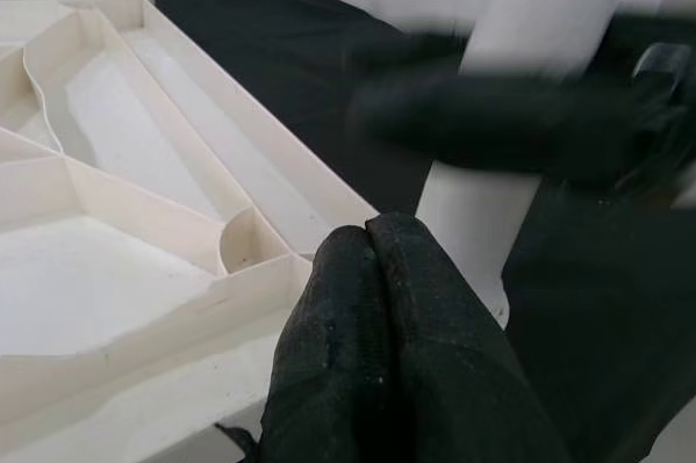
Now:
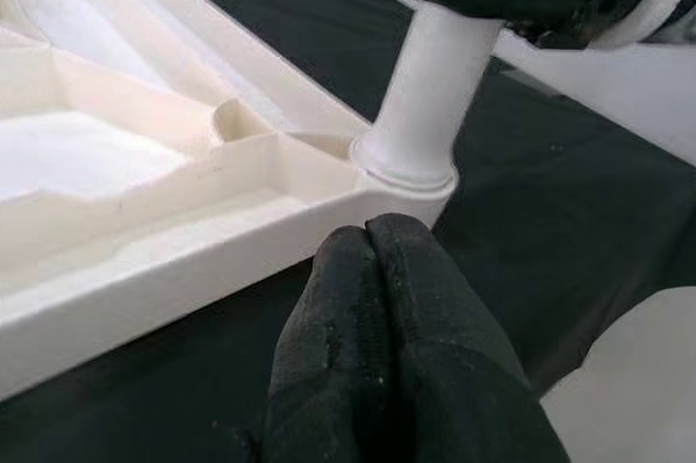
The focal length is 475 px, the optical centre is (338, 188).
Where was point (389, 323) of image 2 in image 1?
on the gripper
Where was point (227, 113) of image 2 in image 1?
[240, 226]
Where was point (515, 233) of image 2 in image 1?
[578, 352]
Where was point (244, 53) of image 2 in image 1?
[273, 139]
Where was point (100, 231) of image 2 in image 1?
[86, 382]
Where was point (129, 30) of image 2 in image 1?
[159, 117]
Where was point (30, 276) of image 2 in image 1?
[0, 445]
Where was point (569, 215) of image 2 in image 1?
[646, 323]
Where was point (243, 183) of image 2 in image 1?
[254, 311]
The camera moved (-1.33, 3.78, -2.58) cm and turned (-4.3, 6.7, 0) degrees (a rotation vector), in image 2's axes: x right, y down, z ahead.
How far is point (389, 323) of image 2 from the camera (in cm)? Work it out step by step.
Same point in image 1: it moves with the camera, so can't triangulate
Depth ≈ 6.7 cm
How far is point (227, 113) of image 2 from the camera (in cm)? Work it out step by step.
Same point in image 1: (240, 226)
Lens distortion: small
Corrected for the turn = (240, 226) rotated by (4.3, -6.7, 0) degrees = (181, 191)
Parallax in y = 191 - 113 = 78 px
Pixels from centre = 191 - 188 = 3 px
Depth = (focal length · move down - pixels from centre · move ahead) / parallax = (475 · 3.78 - 3 · (-2.58)) / 78 = (1795.5 - (-7.74)) / 78 = 1803.24 / 78 = 23.1 cm
